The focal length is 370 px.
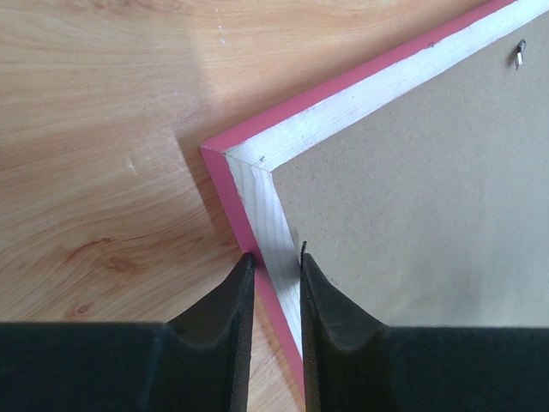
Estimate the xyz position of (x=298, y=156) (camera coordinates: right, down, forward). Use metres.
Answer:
(0.010, -0.019, 0.147)

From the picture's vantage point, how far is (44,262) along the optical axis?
0.11m

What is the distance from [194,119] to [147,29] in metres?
0.03

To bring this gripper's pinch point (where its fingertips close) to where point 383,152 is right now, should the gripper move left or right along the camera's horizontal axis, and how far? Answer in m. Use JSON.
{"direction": "right", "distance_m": 0.050}

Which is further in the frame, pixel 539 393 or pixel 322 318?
pixel 322 318

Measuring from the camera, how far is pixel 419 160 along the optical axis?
0.625 feet

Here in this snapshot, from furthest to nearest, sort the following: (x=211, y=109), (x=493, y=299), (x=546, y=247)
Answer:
(x=546, y=247)
(x=493, y=299)
(x=211, y=109)

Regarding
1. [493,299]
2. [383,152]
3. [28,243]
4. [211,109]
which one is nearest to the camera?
[28,243]

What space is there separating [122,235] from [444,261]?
0.20 metres

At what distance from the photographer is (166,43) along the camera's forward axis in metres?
0.12

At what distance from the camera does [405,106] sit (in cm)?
17.3

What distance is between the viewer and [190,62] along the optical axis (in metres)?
0.12

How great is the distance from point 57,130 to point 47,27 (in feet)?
0.09

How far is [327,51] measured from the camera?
0.15 m

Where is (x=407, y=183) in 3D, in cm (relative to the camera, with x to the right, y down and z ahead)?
(6.8, -1.2, 19.0)

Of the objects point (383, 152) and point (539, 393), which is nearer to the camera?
point (539, 393)

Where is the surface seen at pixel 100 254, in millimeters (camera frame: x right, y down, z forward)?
(-57, 16, 121)

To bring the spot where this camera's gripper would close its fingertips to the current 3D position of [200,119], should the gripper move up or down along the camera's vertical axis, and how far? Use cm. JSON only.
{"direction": "up", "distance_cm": 5.0}

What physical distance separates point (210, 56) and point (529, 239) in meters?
0.31

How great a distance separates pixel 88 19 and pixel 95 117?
26 millimetres

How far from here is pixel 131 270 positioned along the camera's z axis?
12.9 cm

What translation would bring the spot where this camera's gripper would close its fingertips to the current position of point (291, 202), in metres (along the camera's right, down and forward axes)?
(0.006, -0.021, 0.002)

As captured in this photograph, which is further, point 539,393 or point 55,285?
point 55,285

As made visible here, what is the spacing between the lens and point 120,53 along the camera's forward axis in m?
0.11

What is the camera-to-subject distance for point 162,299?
5.44 inches

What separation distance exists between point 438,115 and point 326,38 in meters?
0.08

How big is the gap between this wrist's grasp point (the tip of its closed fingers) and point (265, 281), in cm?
1.2
